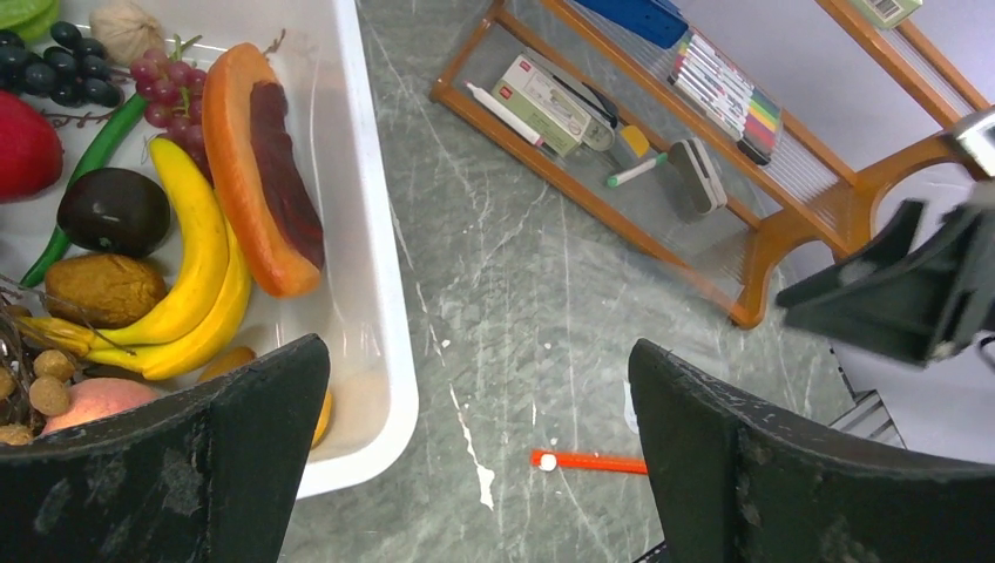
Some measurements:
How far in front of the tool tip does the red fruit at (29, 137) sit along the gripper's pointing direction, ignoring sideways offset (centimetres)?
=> 20 cm or so.
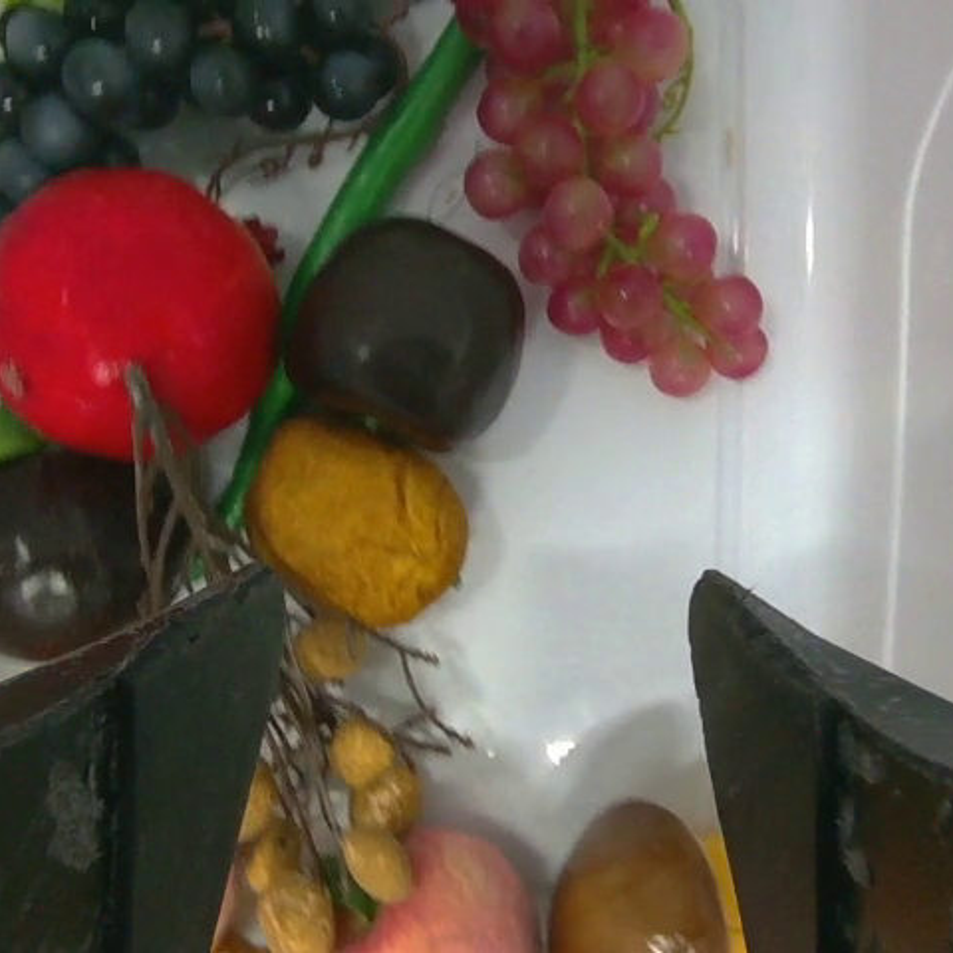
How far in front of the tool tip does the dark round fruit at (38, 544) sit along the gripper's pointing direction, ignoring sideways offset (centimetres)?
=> 4 cm or so.
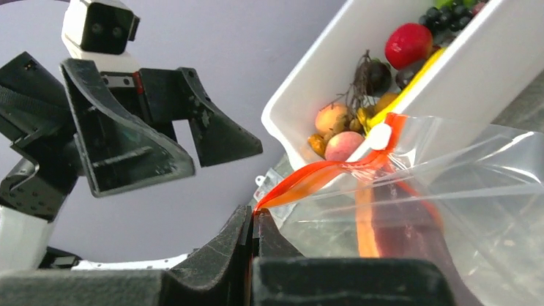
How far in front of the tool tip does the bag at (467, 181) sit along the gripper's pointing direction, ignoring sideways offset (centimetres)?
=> 15 cm or so.
